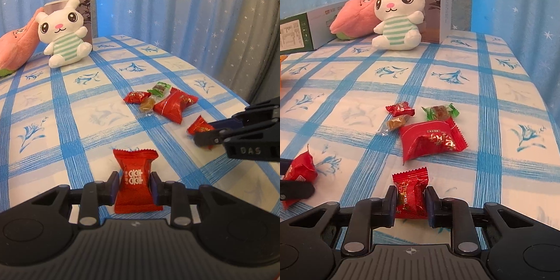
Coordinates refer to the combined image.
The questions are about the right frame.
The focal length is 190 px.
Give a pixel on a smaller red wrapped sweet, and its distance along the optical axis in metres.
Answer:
[410, 193], 0.133 metres

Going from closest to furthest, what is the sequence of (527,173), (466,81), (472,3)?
(527,173), (466,81), (472,3)

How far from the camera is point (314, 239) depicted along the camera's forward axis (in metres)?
0.05

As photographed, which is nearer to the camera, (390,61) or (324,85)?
(324,85)

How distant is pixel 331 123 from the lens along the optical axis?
24.7 cm

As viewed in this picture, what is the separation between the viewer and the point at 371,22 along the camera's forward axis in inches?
18.53

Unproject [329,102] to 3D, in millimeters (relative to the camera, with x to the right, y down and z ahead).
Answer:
(-141, -59, 279)

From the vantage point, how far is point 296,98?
0.30m

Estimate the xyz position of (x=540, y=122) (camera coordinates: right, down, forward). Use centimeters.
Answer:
(17.8, -2.6, 24.6)

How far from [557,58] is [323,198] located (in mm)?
706

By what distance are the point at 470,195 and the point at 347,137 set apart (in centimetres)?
15.7

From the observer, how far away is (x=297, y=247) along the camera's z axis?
0.05 m

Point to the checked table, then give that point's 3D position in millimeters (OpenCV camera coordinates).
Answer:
[502,99], at (129, -63, 279)

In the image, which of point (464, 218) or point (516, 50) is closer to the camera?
point (464, 218)

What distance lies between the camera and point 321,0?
2.358 ft

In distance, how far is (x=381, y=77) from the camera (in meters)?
0.32

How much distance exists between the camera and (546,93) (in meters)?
0.57

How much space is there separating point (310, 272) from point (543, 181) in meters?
0.22

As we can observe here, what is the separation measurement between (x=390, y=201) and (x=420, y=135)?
99mm
